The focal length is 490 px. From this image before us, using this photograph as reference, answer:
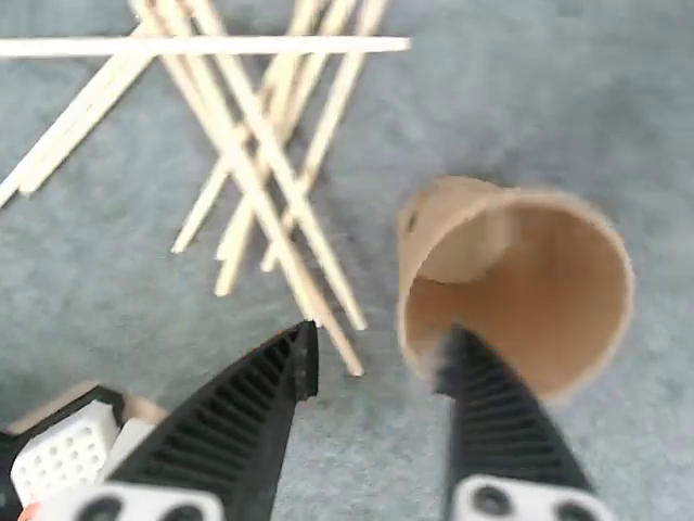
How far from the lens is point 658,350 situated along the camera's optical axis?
0.869 ft

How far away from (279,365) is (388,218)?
5.08 inches

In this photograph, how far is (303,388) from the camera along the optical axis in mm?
121

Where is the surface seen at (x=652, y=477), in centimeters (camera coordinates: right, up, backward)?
(17.8, -13.0, -29.4)

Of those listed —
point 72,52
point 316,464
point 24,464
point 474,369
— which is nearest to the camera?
point 474,369

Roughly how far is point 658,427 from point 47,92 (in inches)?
14.06

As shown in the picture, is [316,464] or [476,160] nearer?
[476,160]

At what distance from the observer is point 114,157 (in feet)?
0.720

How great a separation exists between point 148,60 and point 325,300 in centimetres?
13.2

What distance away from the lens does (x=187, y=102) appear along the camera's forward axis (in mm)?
213

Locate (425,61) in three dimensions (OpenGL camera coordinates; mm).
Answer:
(30, 87, -213)

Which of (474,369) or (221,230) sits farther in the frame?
(221,230)

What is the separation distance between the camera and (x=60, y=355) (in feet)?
0.822

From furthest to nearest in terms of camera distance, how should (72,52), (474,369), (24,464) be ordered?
1. (24,464)
2. (72,52)
3. (474,369)

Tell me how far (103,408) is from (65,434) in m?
0.020

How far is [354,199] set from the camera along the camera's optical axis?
9.07 inches

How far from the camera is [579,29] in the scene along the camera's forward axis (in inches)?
8.30

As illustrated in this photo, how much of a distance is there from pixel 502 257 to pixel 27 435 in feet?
0.859

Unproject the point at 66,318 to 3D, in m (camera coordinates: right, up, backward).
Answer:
(-0.144, -0.028, -0.244)

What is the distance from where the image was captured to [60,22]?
0.662 ft

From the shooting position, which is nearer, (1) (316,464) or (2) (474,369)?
(2) (474,369)

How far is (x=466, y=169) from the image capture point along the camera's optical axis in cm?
22.8

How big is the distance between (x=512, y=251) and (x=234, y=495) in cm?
18.9
